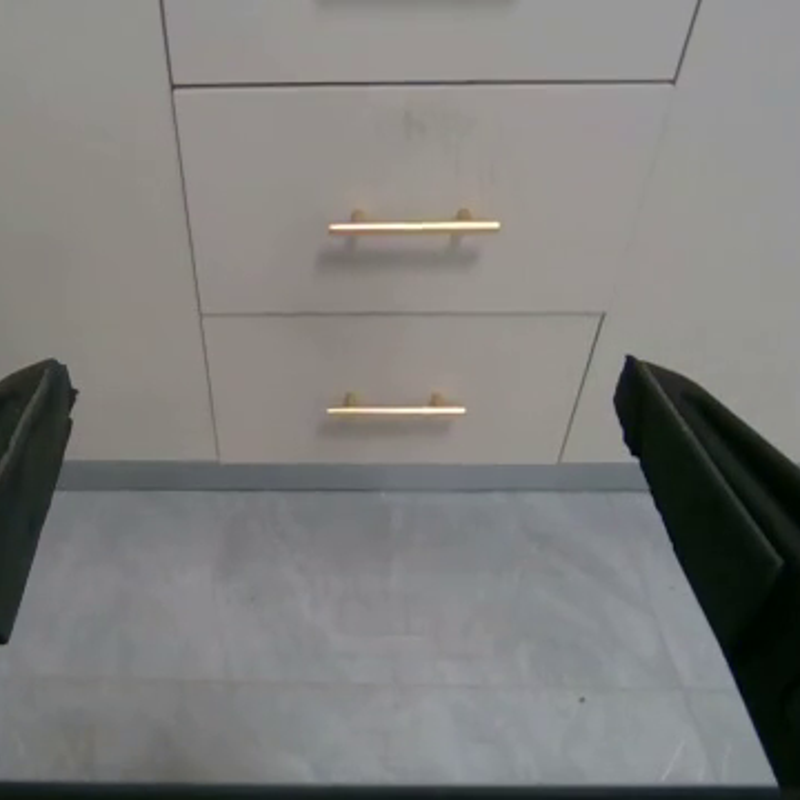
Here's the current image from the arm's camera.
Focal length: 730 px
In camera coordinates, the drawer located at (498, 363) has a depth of 73 cm.
